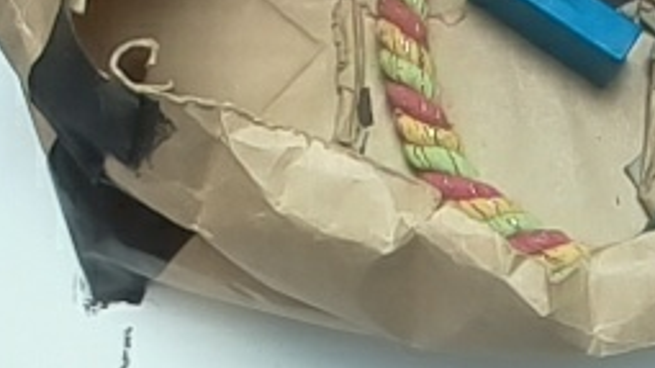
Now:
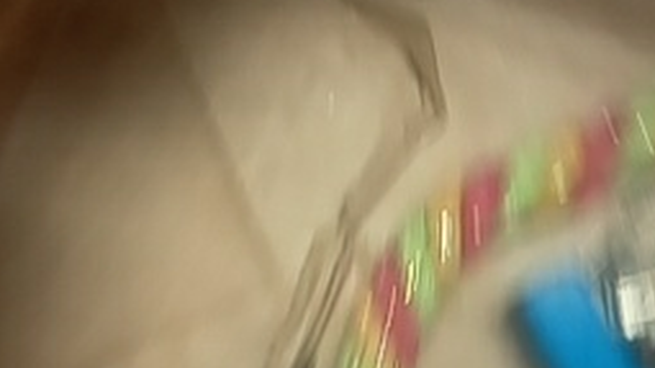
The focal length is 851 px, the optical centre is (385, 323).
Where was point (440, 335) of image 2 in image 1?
[435, 25]
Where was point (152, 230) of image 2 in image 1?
[229, 52]
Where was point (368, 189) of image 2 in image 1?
out of view
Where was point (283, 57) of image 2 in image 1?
out of view
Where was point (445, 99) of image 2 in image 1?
out of view
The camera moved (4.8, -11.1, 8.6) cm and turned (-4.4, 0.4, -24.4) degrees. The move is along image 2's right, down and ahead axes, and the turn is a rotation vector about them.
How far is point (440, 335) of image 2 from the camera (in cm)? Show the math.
Match in image 1: (435, 25)
Lens distortion: small
With the camera's turn undone = (435, 25) rotated by (4.4, -0.4, 24.4) degrees = (566, 0)
Parallax in y = 0 - 335 = -335 px
Pixels from centre = 0 - 323 = -323 px
Depth = (focal length * move down - pixels from centre * move ahead) / parallax = (851 * (-11.1) - (-323) * 8.6) / (-335) = (-9446.1 - (-2777.8)) / (-335) = -6668.3 / (-335) = 19.9 cm
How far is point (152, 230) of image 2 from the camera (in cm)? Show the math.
Match in image 1: (229, 52)
Lens distortion: small
With the camera's turn undone = (229, 52) rotated by (4.4, -0.4, 24.4) degrees = (362, -64)
Parallax in y = -64 - 230 = -294 px
Pixels from centre = -64 - 323 = -387 px
Depth = (focal length * move down - pixels from centre * move ahead) / parallax = (851 * (-11.1) - (-387) * 8.6) / (-294) = (-9446.1 - (-3328.2)) / (-294) = -6117.9 / (-294) = 20.8 cm
